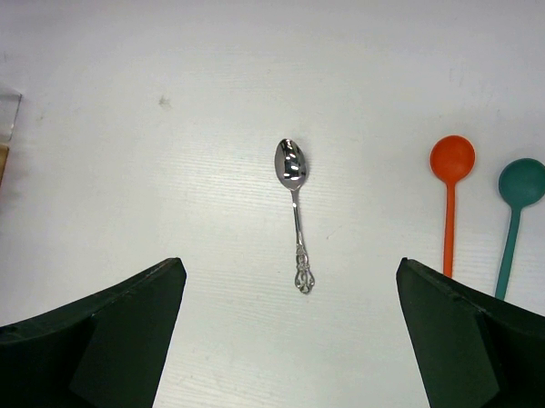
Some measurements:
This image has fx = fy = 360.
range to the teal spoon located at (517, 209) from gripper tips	28.3 cm
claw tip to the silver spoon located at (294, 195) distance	24.4 cm
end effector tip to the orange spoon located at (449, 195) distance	25.7 cm
